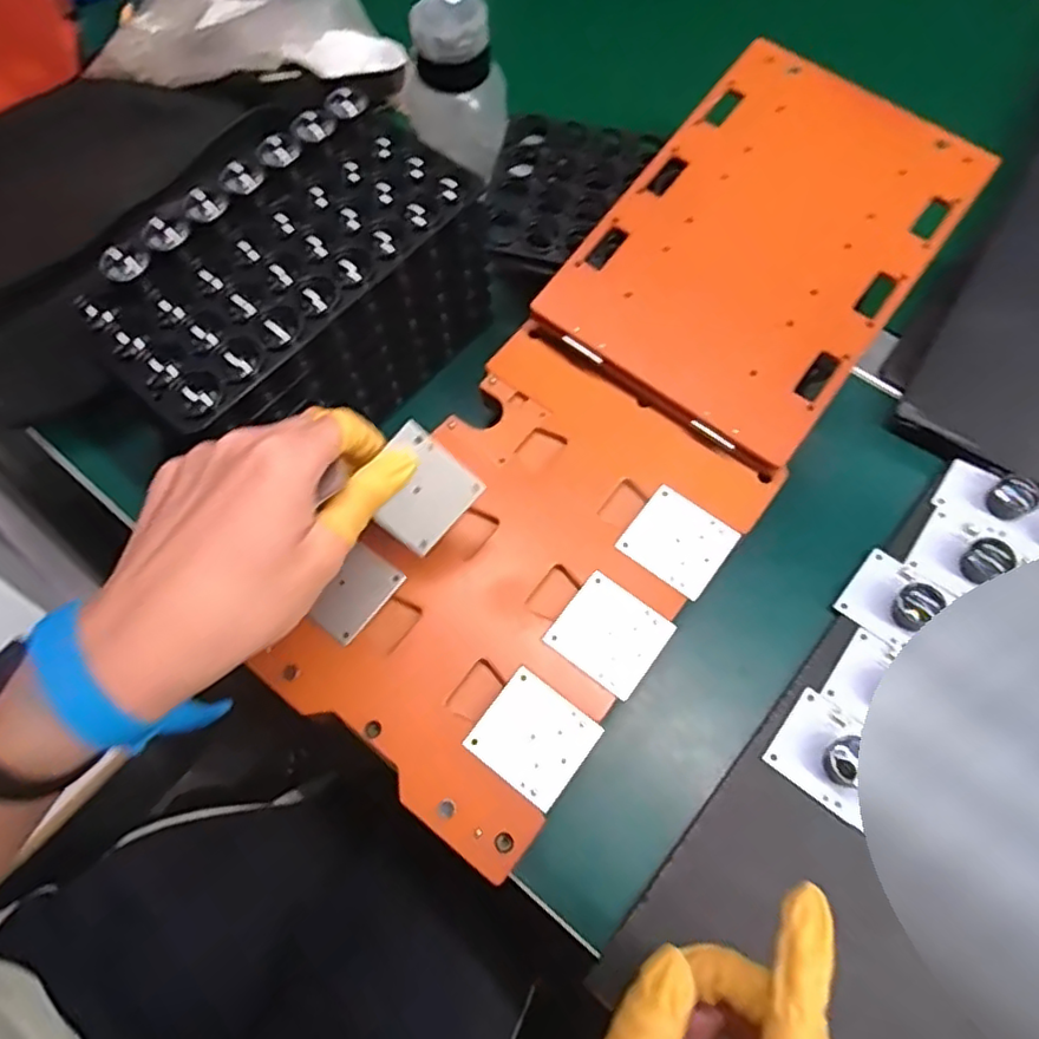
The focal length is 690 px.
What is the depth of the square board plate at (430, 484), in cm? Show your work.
Opposite edges: (390, 439), (468, 509)
Actual span ≈ 4.8 cm
Apparent span = √((468 - 390)² + (509 - 439)²) = 105 px
Depth = focal length × actual span / apparent span = 690 × 4.8 / 105 = 31.5 cm
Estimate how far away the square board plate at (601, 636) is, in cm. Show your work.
Opposite edges: (568, 602), (652, 665)
Actual span ≈ 5.0 cm
Apparent span = √((652 - 568)² + (665 - 602)²) = 105 px
Depth = focal length × actual span / apparent span = 690 × 5.0 / 105 = 32.9 cm
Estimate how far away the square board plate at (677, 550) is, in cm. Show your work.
Opposite edges: (637, 513), (718, 570)
Actual span ≈ 5.0 cm
Apparent span = √((718 - 637)² + (570 - 513)²) = 99 px
Depth = focal length × actual span / apparent span = 690 × 5.0 / 99 = 34.8 cm
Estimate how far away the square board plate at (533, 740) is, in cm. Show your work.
Opposite edges: (488, 706), (575, 774)
Actual span ≈ 4.9 cm
Apparent span = √((575 - 488)² + (774 - 706)²) = 110 px
Depth = focal length × actual span / apparent span = 690 × 4.9 / 110 = 30.7 cm
